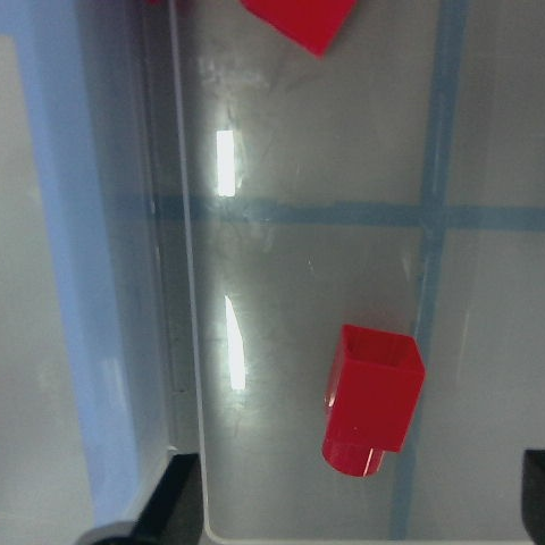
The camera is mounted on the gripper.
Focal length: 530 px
Q1. Moving forward 2.4cm along where it's aimed, does the hand stay short of the red block?
A1. yes

